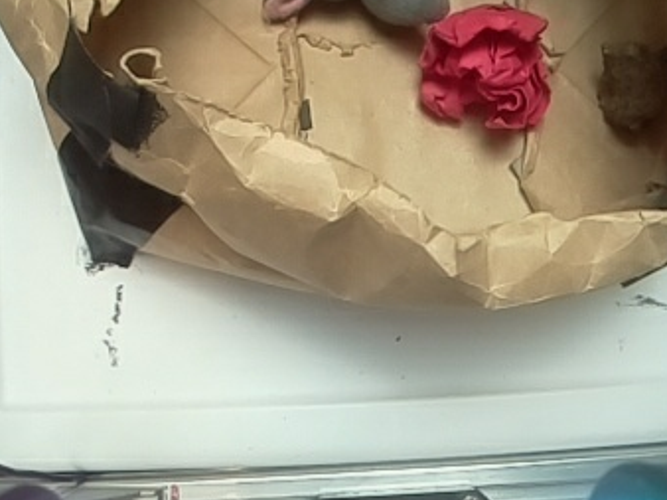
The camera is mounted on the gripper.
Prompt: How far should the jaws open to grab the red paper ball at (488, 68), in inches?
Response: Roughly 2.1 in.

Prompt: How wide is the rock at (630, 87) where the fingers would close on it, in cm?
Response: Roughly 2.8 cm.

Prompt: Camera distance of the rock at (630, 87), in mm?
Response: Roughly 272 mm.

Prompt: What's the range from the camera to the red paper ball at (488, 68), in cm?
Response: Roughly 26.2 cm.

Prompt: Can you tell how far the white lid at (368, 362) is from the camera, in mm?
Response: Roughly 292 mm.

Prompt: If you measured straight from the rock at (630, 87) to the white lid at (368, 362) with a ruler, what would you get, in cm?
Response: Roughly 16.3 cm.

